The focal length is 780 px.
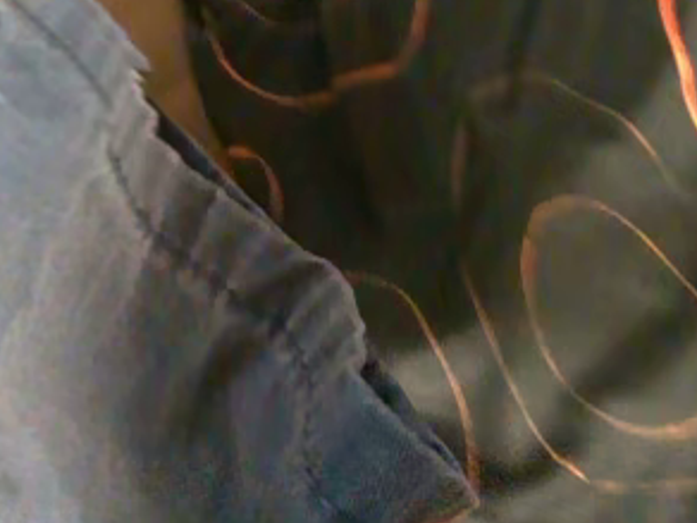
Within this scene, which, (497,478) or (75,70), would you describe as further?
(75,70)

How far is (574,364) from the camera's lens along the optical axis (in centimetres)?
18.2

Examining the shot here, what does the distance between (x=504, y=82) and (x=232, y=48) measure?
0.229ft

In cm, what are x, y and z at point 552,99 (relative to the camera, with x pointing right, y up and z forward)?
(4.8, 3.8, 19.2)

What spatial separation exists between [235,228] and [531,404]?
8.1 cm

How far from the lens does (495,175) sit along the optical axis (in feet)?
0.63

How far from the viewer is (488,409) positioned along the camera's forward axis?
18.3 centimetres

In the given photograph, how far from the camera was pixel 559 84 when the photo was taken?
192mm

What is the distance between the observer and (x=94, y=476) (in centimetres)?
18.7

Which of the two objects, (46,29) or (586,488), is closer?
(586,488)

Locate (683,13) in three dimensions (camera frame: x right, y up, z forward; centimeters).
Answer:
(7.7, 5.7, 19.0)

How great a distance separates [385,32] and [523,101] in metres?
0.04

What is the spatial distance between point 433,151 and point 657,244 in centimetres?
5.6

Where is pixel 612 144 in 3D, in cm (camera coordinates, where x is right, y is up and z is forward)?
(6.1, 2.7, 18.8)

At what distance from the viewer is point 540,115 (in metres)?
0.19

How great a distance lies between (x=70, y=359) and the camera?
0.626ft

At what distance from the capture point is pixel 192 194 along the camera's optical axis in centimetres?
18.9

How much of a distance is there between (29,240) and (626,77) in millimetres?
152

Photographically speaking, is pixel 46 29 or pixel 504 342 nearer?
pixel 504 342

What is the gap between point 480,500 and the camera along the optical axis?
17.7 cm

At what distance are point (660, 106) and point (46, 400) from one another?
165 mm
